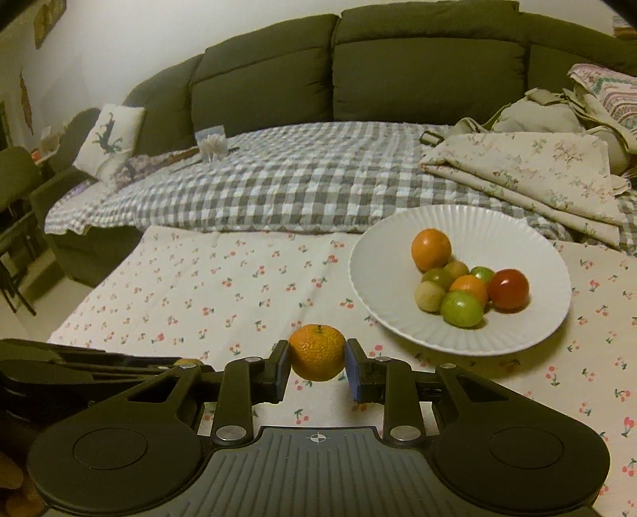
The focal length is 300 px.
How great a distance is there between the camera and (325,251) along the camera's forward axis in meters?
0.35

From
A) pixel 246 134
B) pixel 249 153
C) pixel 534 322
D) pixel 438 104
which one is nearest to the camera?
pixel 534 322

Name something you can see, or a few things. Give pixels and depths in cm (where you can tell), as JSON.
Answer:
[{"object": "white ribbed plate", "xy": [458, 223], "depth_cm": 31.2}, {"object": "dark green sofa", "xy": [398, 64], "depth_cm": 64.7}, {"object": "small clear box", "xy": [212, 143]}, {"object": "orange tangerine", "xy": [317, 352], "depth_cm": 13.1}, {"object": "grey checked quilt", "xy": [299, 179], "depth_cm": 41.4}]

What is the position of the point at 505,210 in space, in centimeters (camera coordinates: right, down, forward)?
(22.6, -7.8, 30.6)

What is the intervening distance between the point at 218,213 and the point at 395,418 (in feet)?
1.46

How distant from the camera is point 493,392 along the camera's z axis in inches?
2.71

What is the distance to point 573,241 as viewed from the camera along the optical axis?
0.887 feet

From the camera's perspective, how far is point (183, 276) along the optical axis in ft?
1.24

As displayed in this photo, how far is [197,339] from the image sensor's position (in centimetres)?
28.3

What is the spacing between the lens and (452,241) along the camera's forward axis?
0.31 metres

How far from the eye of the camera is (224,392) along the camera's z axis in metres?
0.07

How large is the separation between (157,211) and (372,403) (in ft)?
1.68

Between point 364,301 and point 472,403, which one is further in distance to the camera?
point 364,301

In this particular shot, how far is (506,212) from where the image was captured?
0.996ft

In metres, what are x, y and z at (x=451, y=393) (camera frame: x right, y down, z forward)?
(0.036, 0.032, 0.071)

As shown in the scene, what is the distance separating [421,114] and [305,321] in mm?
674

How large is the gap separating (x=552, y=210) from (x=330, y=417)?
345 millimetres

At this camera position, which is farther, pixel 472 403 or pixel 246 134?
pixel 246 134
